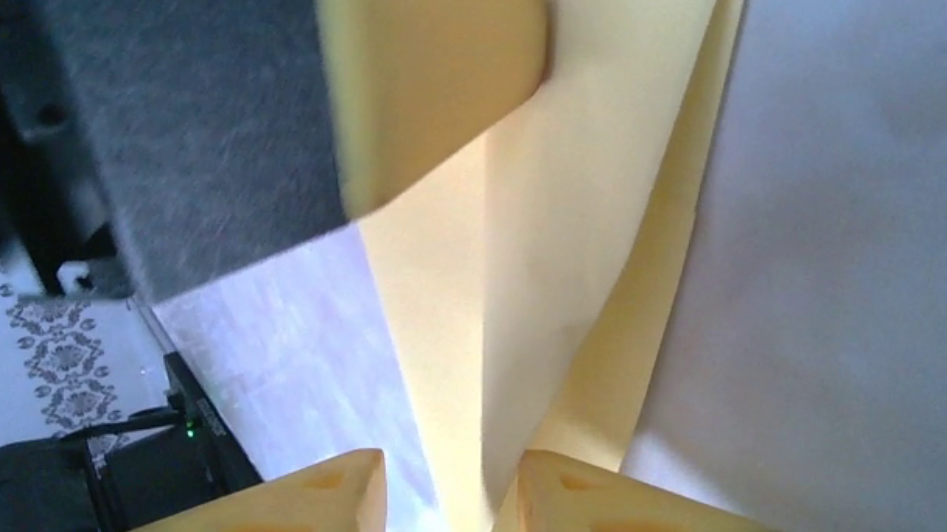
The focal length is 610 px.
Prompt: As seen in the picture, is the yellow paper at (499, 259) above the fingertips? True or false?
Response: True.

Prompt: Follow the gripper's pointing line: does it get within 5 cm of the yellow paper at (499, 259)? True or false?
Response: True.

